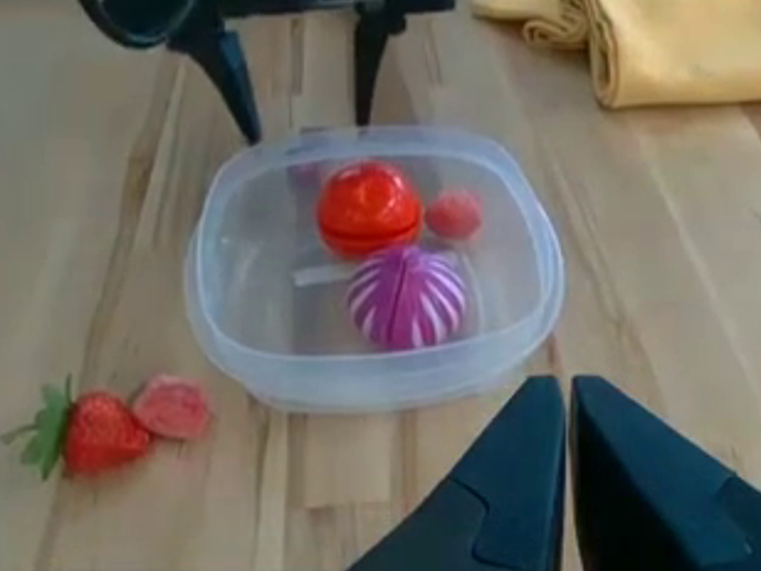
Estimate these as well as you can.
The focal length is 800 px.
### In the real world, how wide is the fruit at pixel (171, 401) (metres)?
0.032 m

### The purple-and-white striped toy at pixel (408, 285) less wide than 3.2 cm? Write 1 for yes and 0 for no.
0

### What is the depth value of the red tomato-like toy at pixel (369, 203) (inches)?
16.5 in

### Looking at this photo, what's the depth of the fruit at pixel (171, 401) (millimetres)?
353 mm

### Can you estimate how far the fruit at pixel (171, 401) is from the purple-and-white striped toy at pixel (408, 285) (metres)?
0.119 m

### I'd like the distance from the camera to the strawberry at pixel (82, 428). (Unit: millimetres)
331 mm

